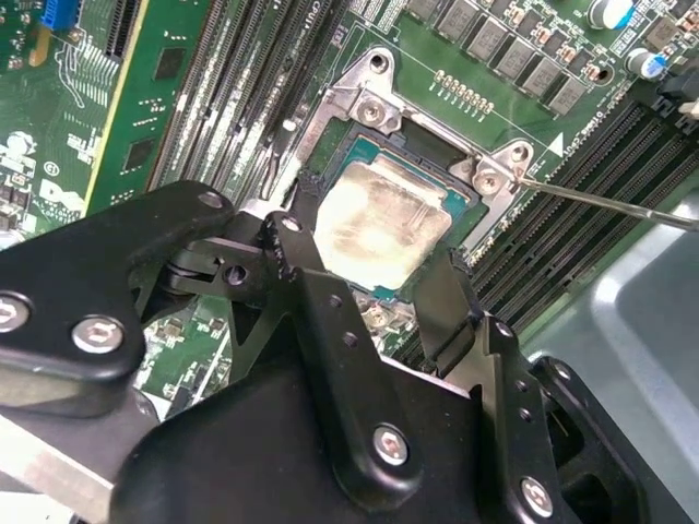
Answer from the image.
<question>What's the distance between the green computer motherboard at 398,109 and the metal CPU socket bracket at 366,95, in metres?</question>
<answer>0.011</answer>
